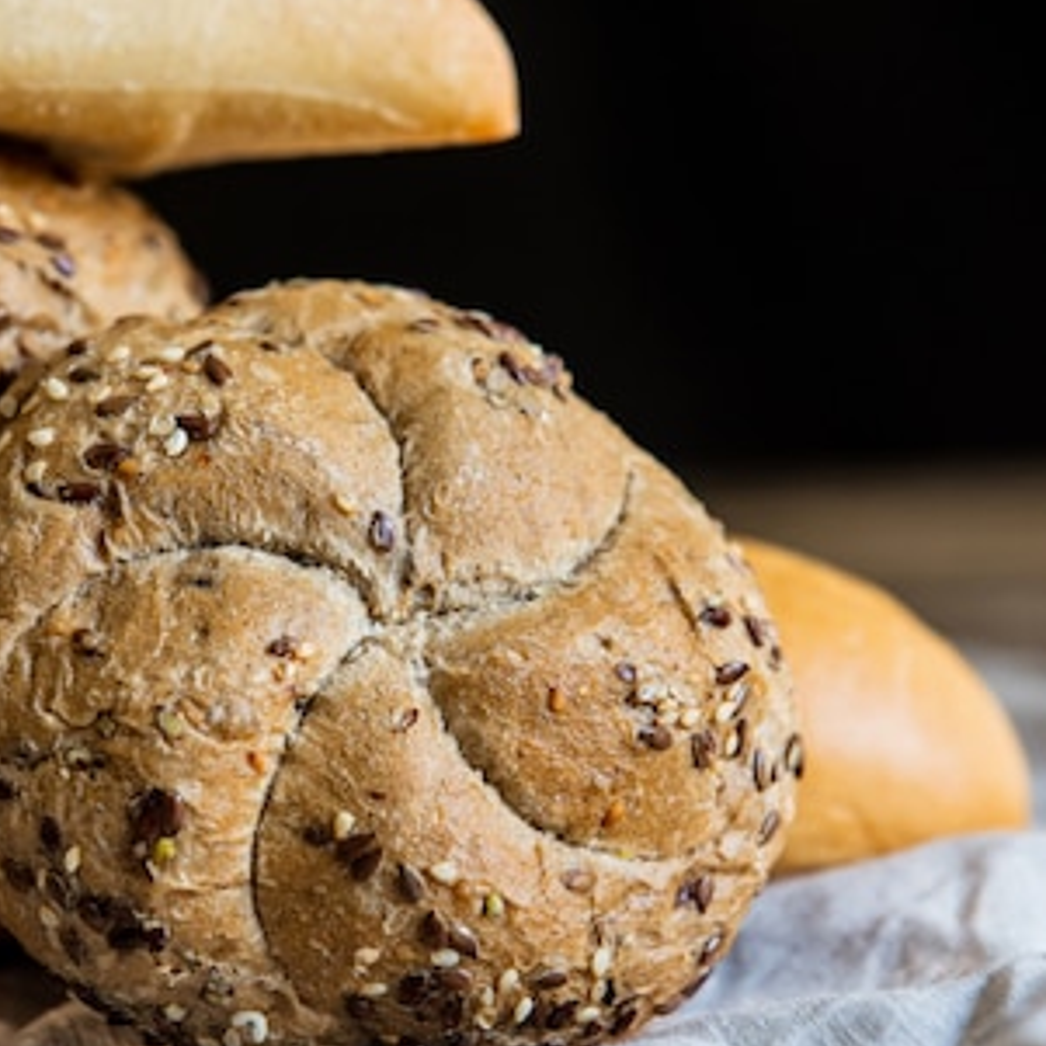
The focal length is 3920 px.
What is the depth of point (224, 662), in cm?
42.5
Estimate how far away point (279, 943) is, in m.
0.429
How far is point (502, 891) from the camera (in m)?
0.428
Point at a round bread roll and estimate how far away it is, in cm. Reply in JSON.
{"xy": [349, 689], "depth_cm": 42.8}
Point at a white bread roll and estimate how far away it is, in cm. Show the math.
Position in the image: (884, 721)
Edges: (752, 536), (950, 835)
Span in pixels = sqrt((950 - 752)^2 + (835 - 536)^2) = 359 px
Actual span: about 4.8 cm
Distance = focal length * actual span / span in pixels = 3920 * 4.8 / 359 = 52.4 cm
